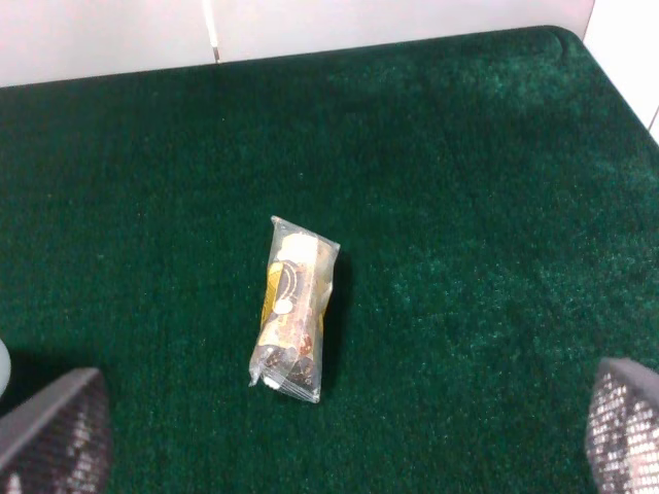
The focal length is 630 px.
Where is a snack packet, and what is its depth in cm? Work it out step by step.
Location: (286, 357)
Edge pixels: (263, 304), (324, 314)
Size in the image = sqrt((324 - 263)**2 + (314 - 304)**2) = 62 px
Physical size ~ 4.1 cm
Distance = focal length * physical size / size in the image = 630 * 4.1 / 62 = 41.7 cm
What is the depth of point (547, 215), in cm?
50.7
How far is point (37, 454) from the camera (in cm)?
8.7
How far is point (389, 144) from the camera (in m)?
0.57
